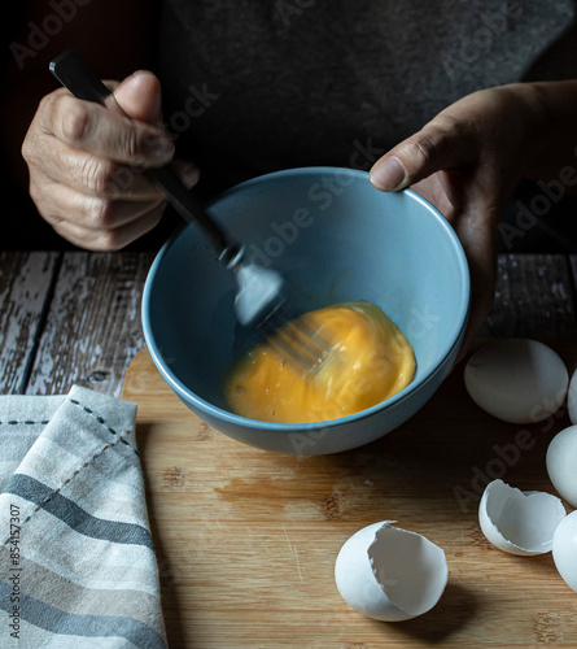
Q: Before I do anything, I need to know how wide the whole white egg at (518, 380) is.
A: 42 mm
Q: The cracked eggshell at (390, 573) width?
A: 44 mm
Q: How long would the fork be if I held it up to a ruler?
A: 201 mm
Q: The blue bowl rim width?
A: 147 mm
Q: Say the depth of the fork.
A: 552 mm
